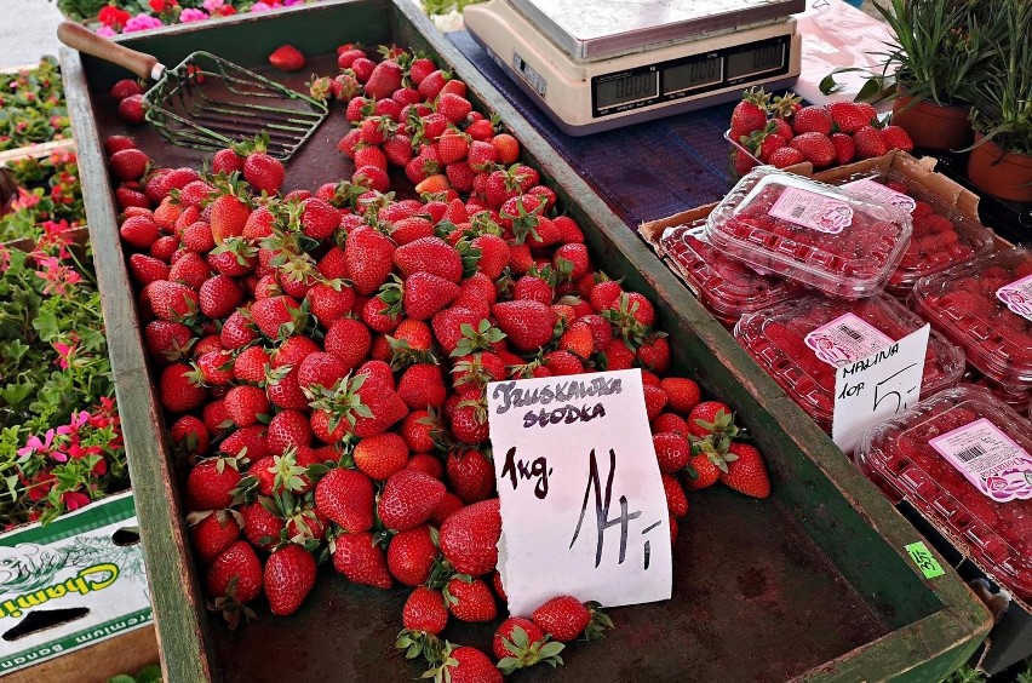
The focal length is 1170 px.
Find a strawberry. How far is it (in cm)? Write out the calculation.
Location: (473, 538)
Opposite edges: (462, 573), (485, 500)
Size in pixels = √((485 - 462)² + (573 - 500)²) = 77 px
True size ≈ 5.2 cm
Depth = focal length × true size / size in pixels = 1170 × 5.2 / 77 = 79.0 cm
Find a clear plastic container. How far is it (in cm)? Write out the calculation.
Location: (833, 343)
Opposite edges: (739, 343), (962, 353)
Size in pixels = √((962 - 739)² + (353 - 343)²) = 223 px
True size ≈ 18.4 cm
Depth = focal length × true size / size in pixels = 1170 × 18.4 / 223 = 96.5 cm
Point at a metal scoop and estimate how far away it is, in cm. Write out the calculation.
Location: (210, 97)
Opposite edges: (57, 34), (309, 133)
Size in pixels = √((309 - 57)² + (133 - 34)²) = 271 px
True size ≈ 31.5 cm
Depth = focal length × true size / size in pixels = 1170 × 31.5 / 271 = 136.0 cm
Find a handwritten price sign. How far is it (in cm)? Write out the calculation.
Location: (579, 492)
Opposite edges: (557, 378), (598, 601)
Size in pixels = √((598 - 557)² + (601 - 378)²) = 227 px
True size ≈ 15.9 cm
Depth = focal length × true size / size in pixels = 1170 × 15.9 / 227 = 82.0 cm
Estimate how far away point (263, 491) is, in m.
0.851
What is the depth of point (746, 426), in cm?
88.8
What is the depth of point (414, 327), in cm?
87.5
